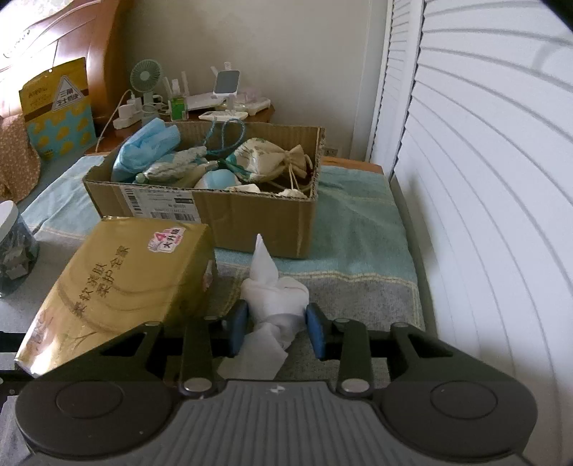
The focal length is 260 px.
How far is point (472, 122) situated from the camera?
0.152m

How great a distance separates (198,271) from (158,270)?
3.0 centimetres

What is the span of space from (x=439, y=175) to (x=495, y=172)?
94 millimetres

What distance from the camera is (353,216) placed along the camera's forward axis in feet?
0.867

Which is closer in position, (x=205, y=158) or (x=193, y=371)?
(x=193, y=371)

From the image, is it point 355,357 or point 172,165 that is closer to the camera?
point 355,357

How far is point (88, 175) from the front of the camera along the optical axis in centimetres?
21.3

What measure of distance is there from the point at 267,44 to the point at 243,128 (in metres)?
0.639

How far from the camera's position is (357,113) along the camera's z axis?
76.4 centimetres

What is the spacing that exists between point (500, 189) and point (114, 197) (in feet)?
1.002

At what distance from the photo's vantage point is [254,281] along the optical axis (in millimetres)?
149

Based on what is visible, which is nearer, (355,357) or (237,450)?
(237,450)

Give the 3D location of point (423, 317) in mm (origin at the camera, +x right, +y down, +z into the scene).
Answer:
(118, 58, 189)

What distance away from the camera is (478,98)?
137mm

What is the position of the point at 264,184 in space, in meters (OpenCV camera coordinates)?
(-0.012, -0.059, 0.251)

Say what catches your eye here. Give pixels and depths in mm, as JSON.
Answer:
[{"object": "knotted white cloth", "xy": [276, 298], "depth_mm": 138}, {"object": "open cardboard box", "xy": [251, 222], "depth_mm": 203}, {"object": "gold tissue pack", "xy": [133, 283], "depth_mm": 133}]

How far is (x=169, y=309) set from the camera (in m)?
0.127

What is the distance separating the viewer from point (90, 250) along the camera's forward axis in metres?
0.151
